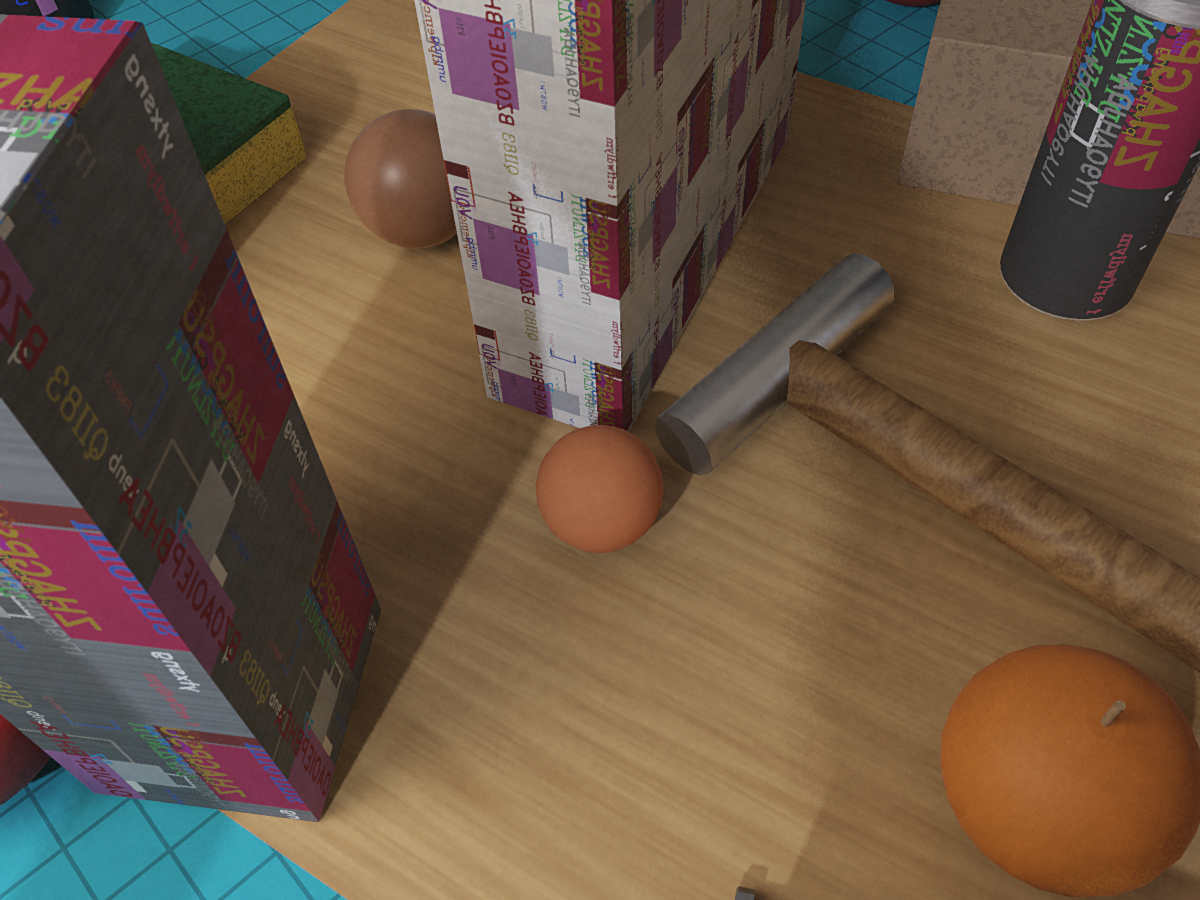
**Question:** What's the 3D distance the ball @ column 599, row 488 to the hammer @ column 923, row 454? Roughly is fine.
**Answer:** Just about 113 mm.

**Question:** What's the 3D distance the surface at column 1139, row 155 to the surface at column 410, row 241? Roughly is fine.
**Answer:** Just about 273 mm.

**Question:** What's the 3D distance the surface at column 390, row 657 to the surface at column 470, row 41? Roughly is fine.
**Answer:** Just about 190 mm.

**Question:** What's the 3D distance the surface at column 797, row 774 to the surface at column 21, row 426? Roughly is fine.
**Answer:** Just about 237 mm.

